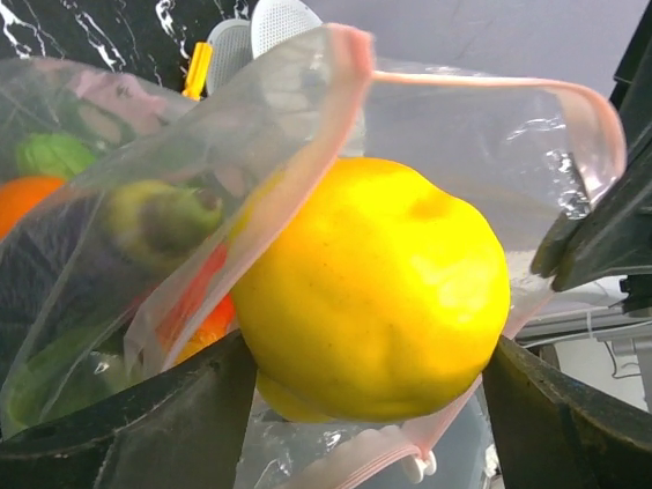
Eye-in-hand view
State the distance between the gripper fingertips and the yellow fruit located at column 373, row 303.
1.6 in.

